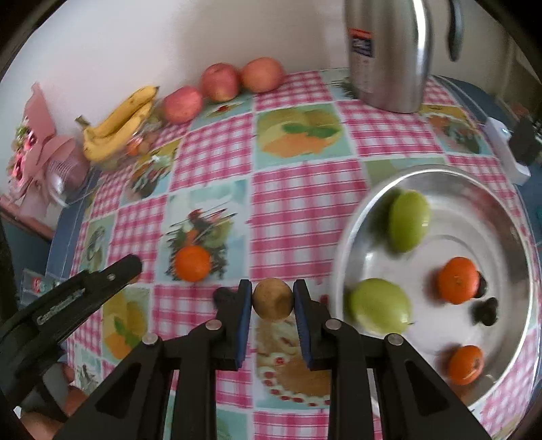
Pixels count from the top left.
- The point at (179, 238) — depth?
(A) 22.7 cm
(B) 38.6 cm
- (A)
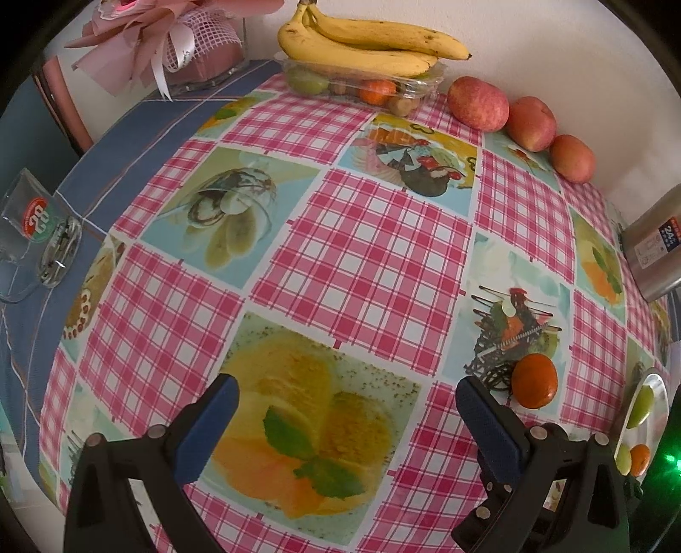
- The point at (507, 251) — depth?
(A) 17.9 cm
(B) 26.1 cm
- (A)
